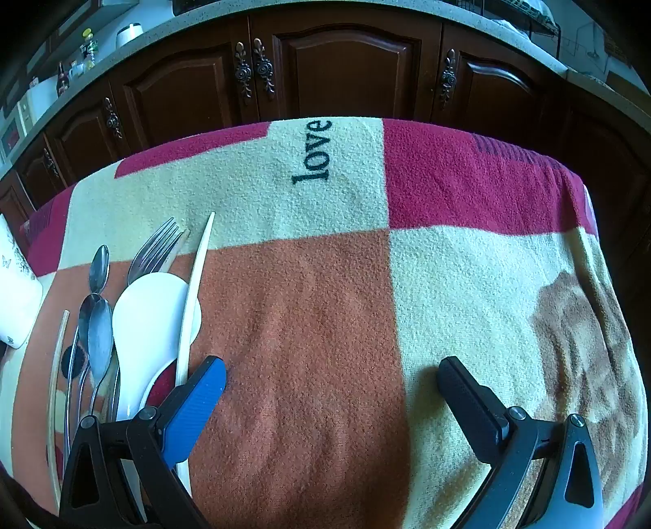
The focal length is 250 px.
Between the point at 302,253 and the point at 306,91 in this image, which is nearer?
the point at 302,253

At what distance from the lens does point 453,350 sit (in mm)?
113

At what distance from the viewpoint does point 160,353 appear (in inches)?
4.22

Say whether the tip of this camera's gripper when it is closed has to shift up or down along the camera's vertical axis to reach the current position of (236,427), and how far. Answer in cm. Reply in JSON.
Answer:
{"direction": "down", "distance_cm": 2.4}

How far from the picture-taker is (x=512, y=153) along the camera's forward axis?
6.00 inches

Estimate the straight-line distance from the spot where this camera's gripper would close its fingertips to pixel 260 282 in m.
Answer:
0.06

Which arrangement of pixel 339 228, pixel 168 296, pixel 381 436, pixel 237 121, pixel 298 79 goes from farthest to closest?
1. pixel 237 121
2. pixel 298 79
3. pixel 339 228
4. pixel 168 296
5. pixel 381 436

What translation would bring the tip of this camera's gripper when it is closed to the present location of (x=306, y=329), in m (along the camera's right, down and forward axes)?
(-0.012, -0.017, -0.007)

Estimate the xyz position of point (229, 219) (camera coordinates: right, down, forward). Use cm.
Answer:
(-6.7, -4.7, 15.6)

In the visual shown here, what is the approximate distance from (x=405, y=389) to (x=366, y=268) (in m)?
0.07

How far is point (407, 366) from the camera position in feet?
0.36

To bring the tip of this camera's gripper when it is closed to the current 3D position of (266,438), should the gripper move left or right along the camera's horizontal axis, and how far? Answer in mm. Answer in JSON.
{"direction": "left", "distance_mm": 27}

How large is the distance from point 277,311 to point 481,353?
0.359 ft

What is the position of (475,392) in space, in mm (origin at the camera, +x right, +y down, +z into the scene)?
(54, 38, 76)

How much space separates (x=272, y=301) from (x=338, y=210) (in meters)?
0.07

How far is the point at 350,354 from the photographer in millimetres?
115

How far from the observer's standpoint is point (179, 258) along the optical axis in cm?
15.1

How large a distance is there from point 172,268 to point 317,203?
0.349 feet

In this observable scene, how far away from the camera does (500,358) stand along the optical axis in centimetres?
10.7

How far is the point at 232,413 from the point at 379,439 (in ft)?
0.22

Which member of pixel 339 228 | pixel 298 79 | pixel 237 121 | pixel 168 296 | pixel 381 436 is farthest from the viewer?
pixel 237 121

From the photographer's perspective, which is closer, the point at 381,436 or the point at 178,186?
the point at 381,436

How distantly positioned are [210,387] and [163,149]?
202 millimetres

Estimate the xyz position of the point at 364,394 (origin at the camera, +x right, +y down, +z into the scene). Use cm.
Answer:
(1.6, 4.6, 10.3)

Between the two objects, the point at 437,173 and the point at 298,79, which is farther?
the point at 298,79

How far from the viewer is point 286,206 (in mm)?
155

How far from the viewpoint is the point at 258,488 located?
0.08m
